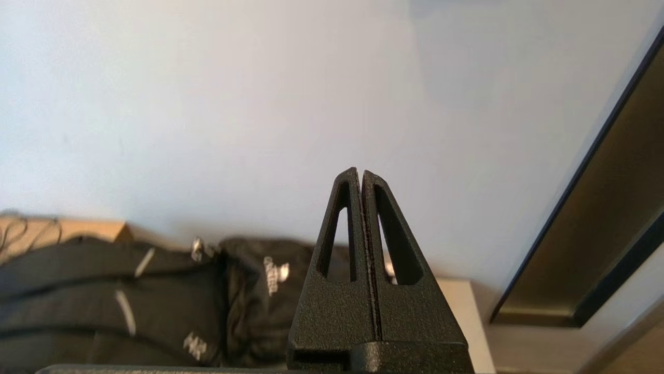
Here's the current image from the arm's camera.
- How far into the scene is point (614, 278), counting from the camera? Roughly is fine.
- 90cm
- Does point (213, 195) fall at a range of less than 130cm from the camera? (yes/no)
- yes
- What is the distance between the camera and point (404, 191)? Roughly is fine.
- 73cm
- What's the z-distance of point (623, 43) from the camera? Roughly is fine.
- 51cm
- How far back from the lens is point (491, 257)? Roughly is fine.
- 86cm
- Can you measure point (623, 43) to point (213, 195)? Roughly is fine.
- 80cm
